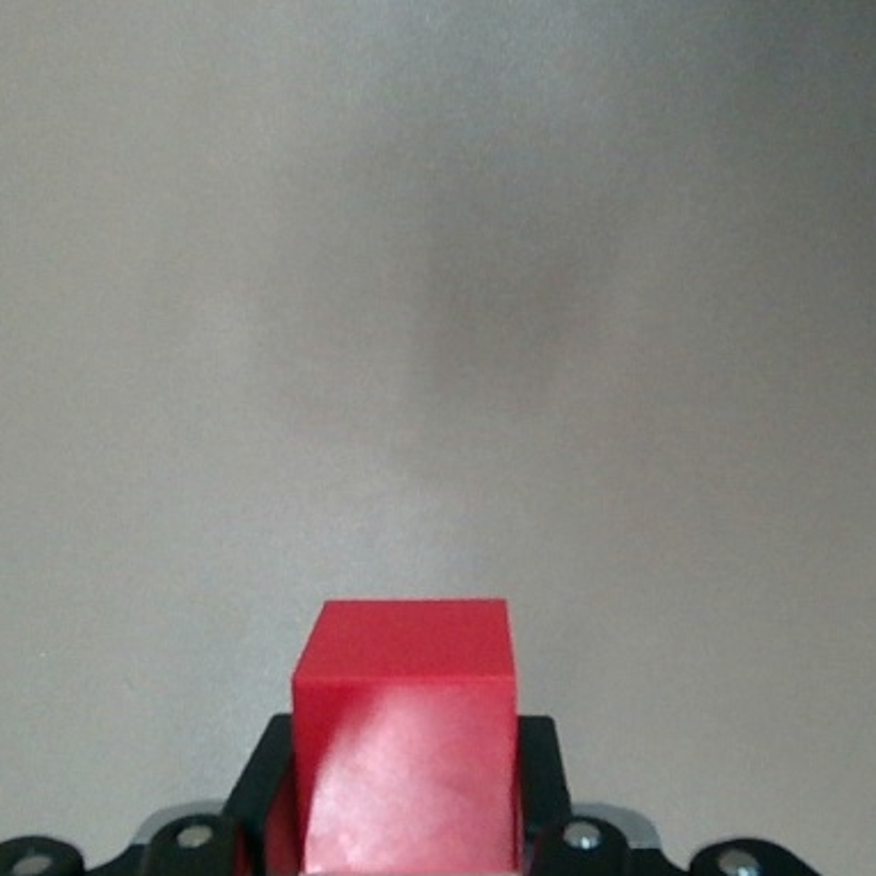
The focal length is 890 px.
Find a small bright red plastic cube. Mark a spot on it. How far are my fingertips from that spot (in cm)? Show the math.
Where the fingertips would meet: at (412, 804), depth ~ 16.4 cm
Small bright red plastic cube: at (402, 682), depth ~ 13.6 cm
Forward = object depth - fingertip depth = 13.6 - 16.4 = -2.8 cm
Right of the fingertips ~ 0.0 cm
Down from the fingertips ~ -3.0 cm
Total distance = sqrt(forward**2 + right**2 + down**2) = sqrt((-2.8)**2 + 0.0**2 + (-3.0)**2) = 4.1 cm
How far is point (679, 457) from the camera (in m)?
0.283
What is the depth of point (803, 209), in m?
0.269
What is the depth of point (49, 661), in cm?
29.5
